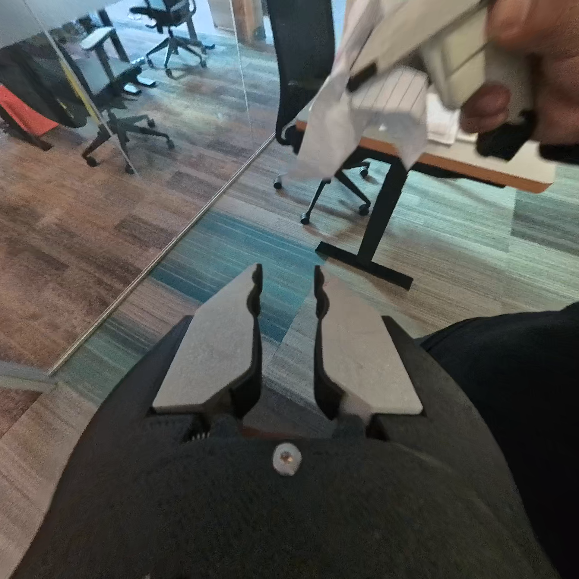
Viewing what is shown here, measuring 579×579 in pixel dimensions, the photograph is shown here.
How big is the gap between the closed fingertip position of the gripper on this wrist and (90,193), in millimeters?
2247

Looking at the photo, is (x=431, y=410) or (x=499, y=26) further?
(x=499, y=26)

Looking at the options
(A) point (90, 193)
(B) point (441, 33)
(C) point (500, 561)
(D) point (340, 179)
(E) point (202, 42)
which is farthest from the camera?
(E) point (202, 42)

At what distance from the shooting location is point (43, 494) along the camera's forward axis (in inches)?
36.59

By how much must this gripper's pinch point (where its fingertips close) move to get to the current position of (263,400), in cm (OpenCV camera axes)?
(-11.3, 50.3, 91.3)

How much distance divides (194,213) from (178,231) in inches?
6.85

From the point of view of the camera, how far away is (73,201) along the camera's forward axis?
5.612 ft

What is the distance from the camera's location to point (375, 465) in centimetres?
4.9

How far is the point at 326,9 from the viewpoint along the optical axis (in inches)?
44.10

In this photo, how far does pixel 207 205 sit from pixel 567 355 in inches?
69.50

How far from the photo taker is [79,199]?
1.719m

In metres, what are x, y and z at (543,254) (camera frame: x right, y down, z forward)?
(1.438, -0.195, 1.375)

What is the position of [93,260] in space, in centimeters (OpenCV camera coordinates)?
(-117.8, -17.5, 146.1)

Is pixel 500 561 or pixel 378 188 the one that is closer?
pixel 500 561

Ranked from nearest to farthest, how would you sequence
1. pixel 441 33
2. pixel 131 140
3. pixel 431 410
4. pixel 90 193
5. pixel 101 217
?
pixel 431 410
pixel 441 33
pixel 101 217
pixel 90 193
pixel 131 140

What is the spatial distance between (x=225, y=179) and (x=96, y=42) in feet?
2.978

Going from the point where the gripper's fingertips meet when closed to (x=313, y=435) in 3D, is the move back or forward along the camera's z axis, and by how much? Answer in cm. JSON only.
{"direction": "forward", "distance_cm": 84.3}

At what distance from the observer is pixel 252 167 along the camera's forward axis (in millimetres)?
1838

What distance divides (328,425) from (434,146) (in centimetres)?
106.2

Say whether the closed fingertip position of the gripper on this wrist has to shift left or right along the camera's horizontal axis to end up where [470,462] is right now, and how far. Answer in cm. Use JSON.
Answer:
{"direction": "right", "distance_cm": 4.0}

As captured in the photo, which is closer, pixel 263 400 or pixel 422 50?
pixel 422 50

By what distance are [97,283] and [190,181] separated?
0.931 meters

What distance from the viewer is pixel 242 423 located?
40.22 inches

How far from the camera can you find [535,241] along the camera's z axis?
142.1 centimetres

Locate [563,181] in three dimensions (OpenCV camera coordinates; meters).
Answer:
(1.862, -0.736, 1.649)

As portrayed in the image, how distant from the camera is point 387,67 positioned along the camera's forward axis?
121mm

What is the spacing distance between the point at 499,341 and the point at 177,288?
4.584 feet
